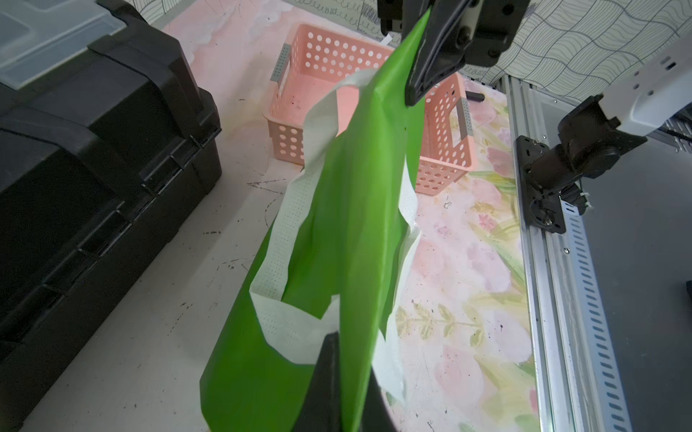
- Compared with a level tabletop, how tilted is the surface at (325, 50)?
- 88 deg
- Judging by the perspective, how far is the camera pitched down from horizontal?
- 61 deg
